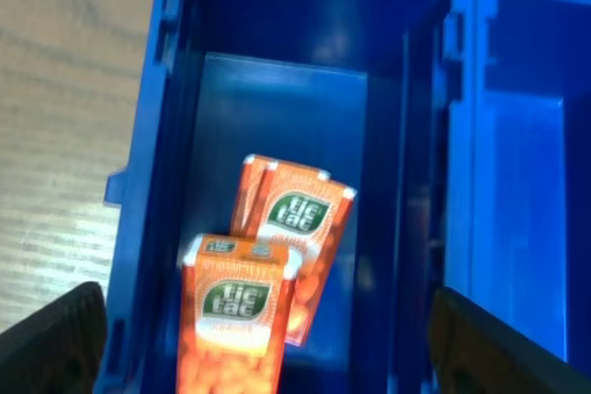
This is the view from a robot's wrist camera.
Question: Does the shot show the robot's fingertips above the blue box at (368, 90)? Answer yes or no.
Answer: No.

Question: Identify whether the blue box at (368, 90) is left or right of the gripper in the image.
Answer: Right.

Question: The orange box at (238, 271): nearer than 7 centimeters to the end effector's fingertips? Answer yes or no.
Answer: Yes.

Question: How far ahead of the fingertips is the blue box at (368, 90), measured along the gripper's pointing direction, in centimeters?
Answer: 14.0 centimeters.

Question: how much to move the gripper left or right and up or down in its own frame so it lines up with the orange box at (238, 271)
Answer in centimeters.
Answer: Left 0.9 centimeters, down 2.5 centimeters.

